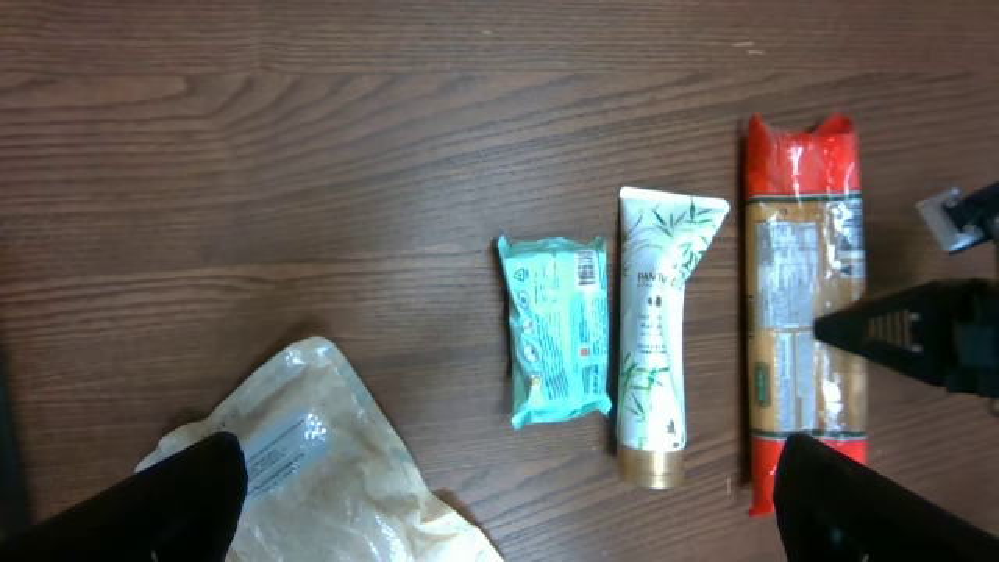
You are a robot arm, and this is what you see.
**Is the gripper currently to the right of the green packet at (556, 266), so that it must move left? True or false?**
False

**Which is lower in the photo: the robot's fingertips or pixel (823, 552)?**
Pixel (823, 552)

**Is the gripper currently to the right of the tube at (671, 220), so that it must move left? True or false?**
False

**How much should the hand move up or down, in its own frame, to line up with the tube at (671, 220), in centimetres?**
4.7cm down

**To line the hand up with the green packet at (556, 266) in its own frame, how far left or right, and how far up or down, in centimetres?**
3.7cm to the right and 7.1cm down

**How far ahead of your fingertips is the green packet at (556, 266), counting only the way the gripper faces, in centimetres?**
24.6cm

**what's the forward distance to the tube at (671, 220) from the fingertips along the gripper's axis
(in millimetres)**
271mm

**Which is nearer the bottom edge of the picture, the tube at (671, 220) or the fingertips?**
The fingertips

